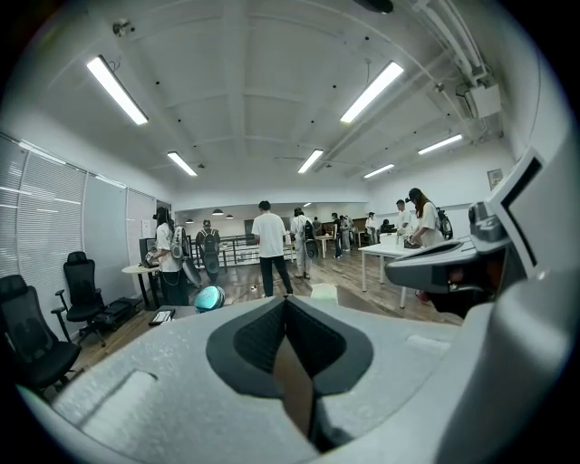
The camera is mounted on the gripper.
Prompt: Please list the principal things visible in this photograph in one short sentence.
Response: The photograph shows several people, black office chairs, white tables, window blinds, ceiling lights, a wooden floor and parts of robotic equipment.

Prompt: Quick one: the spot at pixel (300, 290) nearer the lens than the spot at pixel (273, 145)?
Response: Yes

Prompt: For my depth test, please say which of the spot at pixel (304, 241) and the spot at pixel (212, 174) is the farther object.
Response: The spot at pixel (212, 174) is further.

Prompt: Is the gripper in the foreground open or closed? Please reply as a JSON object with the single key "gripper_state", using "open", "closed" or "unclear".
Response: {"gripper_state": "unclear"}

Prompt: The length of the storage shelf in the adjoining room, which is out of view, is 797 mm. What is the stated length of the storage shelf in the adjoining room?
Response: 797 mm

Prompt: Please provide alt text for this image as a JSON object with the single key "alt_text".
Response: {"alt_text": "Fisheye view of a bright room with a wooden floor, where several people stand among tables and equipment, with a grey and black device in the foreground."}

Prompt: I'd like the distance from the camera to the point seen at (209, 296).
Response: It's roughly 0.31 m from the lens.

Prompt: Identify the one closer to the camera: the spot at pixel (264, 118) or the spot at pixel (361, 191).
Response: That would be the spot at pixel (264, 118).

